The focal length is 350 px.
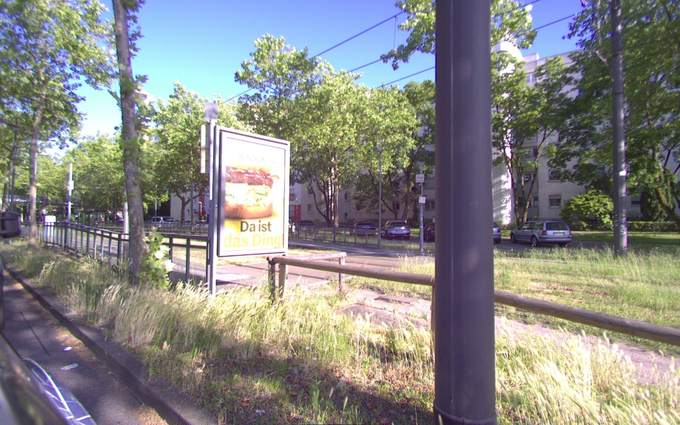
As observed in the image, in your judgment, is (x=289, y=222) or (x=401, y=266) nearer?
(x=289, y=222)

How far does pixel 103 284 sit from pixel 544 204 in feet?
137

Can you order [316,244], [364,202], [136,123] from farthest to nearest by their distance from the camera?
[364,202] > [316,244] > [136,123]

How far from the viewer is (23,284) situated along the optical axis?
7.47 m

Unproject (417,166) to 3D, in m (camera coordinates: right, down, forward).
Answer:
(9.49, -5.06, 40.76)

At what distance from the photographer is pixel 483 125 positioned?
6.40 feet

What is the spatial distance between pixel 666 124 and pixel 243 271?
77.3ft

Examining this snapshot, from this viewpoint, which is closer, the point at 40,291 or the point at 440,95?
the point at 440,95

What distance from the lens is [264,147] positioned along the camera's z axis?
5.91 metres

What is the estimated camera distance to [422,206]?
46.8 m

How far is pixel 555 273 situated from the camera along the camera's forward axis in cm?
881

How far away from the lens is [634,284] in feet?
20.6

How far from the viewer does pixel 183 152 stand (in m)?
35.0

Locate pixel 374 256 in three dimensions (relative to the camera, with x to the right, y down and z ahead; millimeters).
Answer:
(1552, 1715, 13919)

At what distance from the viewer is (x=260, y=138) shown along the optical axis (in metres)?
5.93

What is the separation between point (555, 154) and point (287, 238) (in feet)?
108

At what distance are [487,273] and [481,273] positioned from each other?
299 mm

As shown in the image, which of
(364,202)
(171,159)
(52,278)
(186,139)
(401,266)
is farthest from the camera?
(364,202)

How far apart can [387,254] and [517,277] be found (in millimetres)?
6701

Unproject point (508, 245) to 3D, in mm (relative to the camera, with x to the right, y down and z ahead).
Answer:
(10650, 2023, 21706)

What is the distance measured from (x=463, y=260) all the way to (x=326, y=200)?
3379 cm

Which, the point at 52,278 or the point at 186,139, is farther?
the point at 186,139

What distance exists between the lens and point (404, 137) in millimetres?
27646
